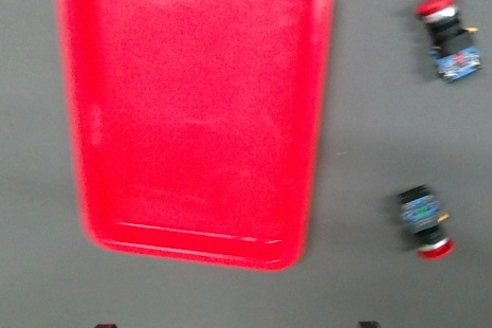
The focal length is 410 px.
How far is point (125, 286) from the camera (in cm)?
55.5
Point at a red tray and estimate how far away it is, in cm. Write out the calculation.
Position in the image: (194, 107)
Edge pixels: (67, 97), (320, 115)
Size in pixels = sqrt((320 - 67)^2 + (115 - 97)^2) = 254 px
Real size ≈ 27.9 cm
Depth = focal length * real size / size in pixels = 410 * 27.9 / 254 = 45.0 cm
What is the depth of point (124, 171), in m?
0.489
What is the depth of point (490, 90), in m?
0.408
